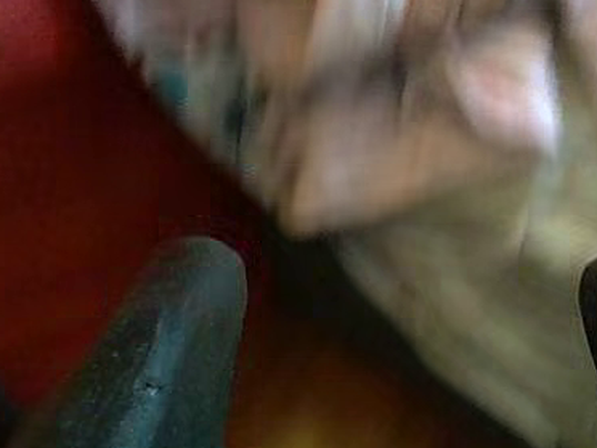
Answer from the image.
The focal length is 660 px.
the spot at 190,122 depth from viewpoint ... 0.435 metres.
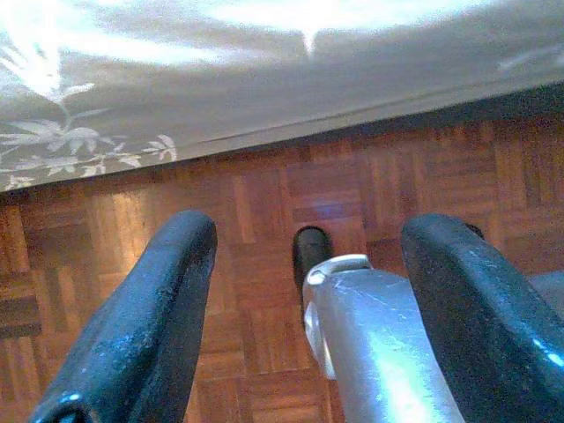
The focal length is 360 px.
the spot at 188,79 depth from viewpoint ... 0.276 metres.
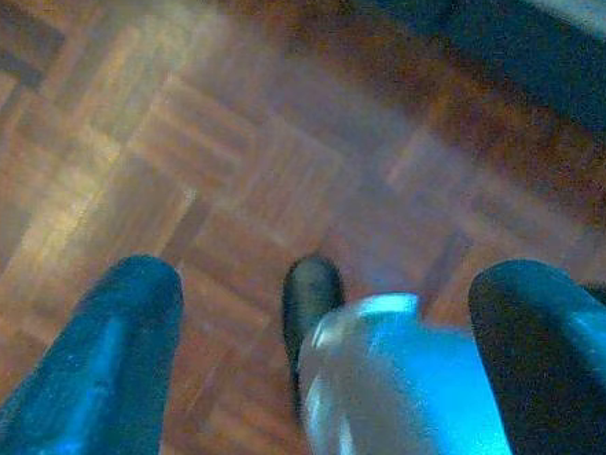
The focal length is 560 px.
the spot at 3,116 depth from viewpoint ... 0.661 metres.
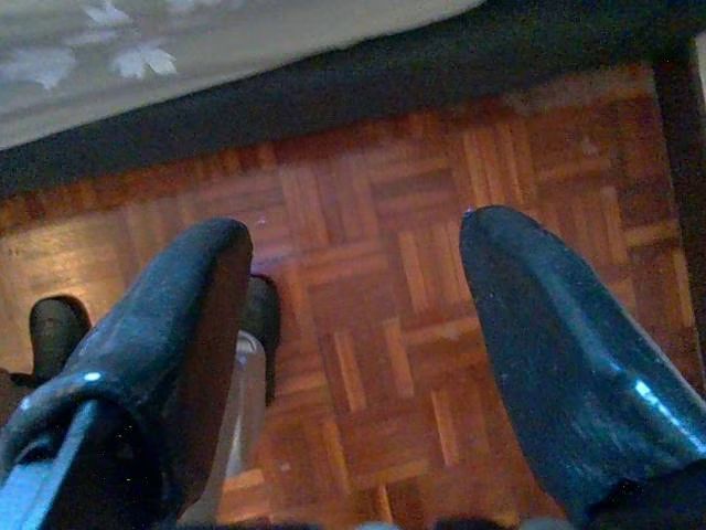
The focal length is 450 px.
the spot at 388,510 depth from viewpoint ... 0.712 metres.
